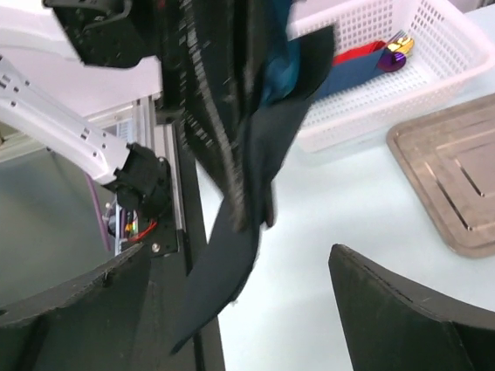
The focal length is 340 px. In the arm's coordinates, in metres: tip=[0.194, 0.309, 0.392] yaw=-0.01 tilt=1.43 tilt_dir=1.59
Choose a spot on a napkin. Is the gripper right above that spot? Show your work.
Napkin: pixel (222, 272)
Spot straight below the gripper: (297, 363)
Offset right in the picture: about -0.019 m
Offset up in the picture: about 0.007 m
Picture right, in the arm's axes = (cos(yaw), sin(yaw)) = (cos(-0.01), sin(-0.01)) = (1.000, -0.010)
Picture up, in the arm's axes = (-sin(yaw), cos(yaw)) = (0.010, 1.000)
Move = offset right * picture right + offset up * picture up = -0.019 * (1.000, -0.010) + 0.007 * (0.010, 1.000) = (-0.019, 0.007) m
Target = tip + move = (0.194, 0.309) + (-0.019, 0.007) = (0.175, 0.316) m
Distance to move = sqrt((-0.019)^2 + 0.007^2) = 0.02025 m
Lined up (within 0.02 m)? 0.02025 >= 0.02, so no
